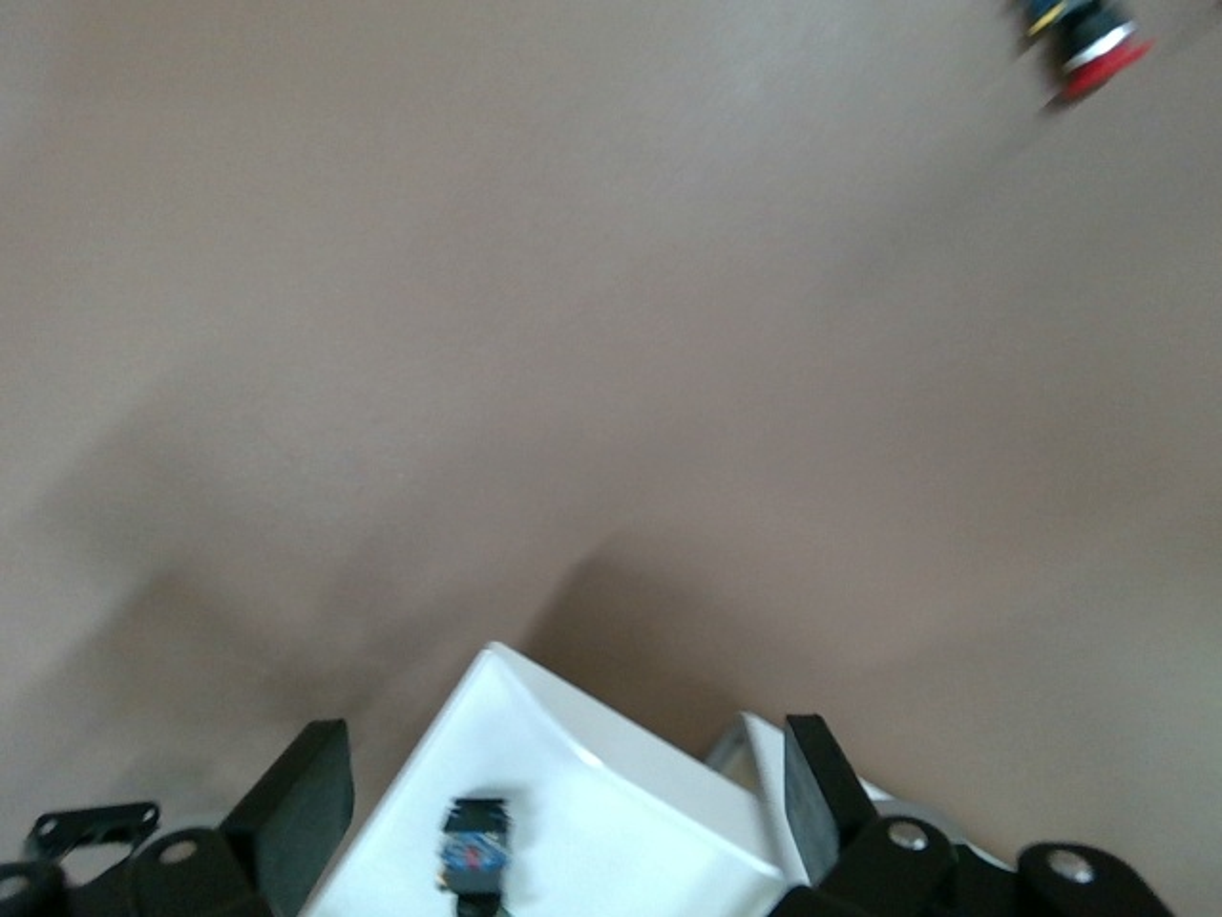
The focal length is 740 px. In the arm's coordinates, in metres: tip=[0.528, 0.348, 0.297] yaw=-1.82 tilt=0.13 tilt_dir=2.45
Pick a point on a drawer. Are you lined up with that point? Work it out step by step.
Drawer: pixel (631, 824)
Spot straight below the gripper: (619, 447)
Offset right in the image ≈ 0.007 m
Offset up in the image ≈ -0.213 m
Image right, in the arm's axes = (cos(yaw), sin(yaw)) = (cos(-1.82), sin(-1.82)) = (-0.247, -0.969)
Image up, in the arm's axes = (-sin(yaw), cos(yaw)) = (0.969, -0.247)
Move = offset right · image right + offset up · image up = 0.007 · (-0.247, -0.969) + (-0.213) · (0.969, -0.247) = (-0.208, 0.046) m
Target = tip + move = (0.528, 0.348) + (-0.208, 0.046) = (0.320, 0.394) m
Length of the move = √((-0.208)² + 0.046²) = 0.213 m
Lined up (within 0.02 m)? 0.213 ≥ 0.02, so no
